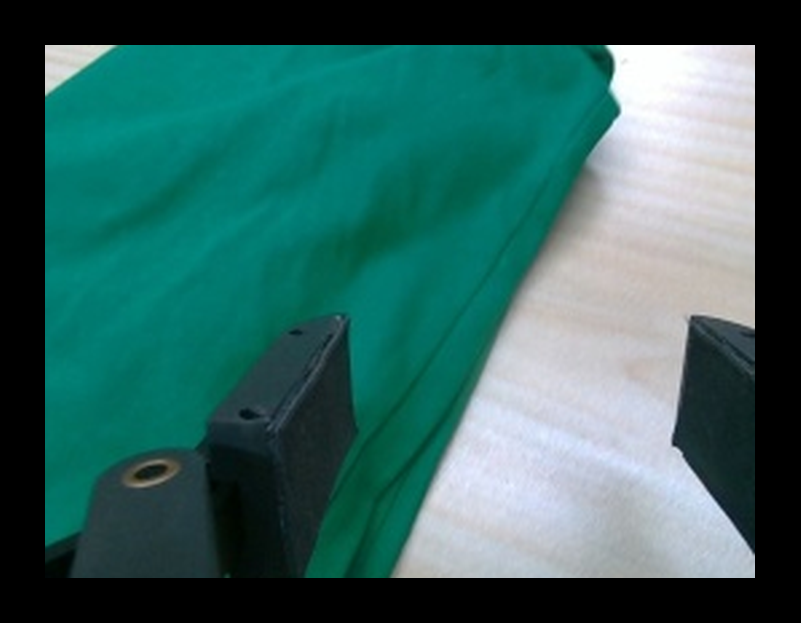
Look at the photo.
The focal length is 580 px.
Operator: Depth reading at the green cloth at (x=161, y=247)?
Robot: It's 184 mm away.
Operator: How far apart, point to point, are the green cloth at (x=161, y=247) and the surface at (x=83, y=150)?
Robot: Estimated: 54 mm.
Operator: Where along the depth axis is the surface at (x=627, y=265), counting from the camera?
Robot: About 160 mm from the camera.
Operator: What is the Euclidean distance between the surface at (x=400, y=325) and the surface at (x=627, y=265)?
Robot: I get 67 mm.
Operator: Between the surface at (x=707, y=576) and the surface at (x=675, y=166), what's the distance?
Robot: About 119 mm apart.
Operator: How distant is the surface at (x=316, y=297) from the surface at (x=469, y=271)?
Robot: ~44 mm
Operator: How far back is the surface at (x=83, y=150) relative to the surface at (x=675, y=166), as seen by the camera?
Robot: Something like 32 mm.
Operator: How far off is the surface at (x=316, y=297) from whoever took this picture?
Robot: The depth is 168 mm.
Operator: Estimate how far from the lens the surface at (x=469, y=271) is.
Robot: Estimated at 168 mm.
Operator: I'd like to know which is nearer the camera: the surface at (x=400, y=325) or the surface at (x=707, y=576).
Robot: That's the surface at (x=707, y=576).
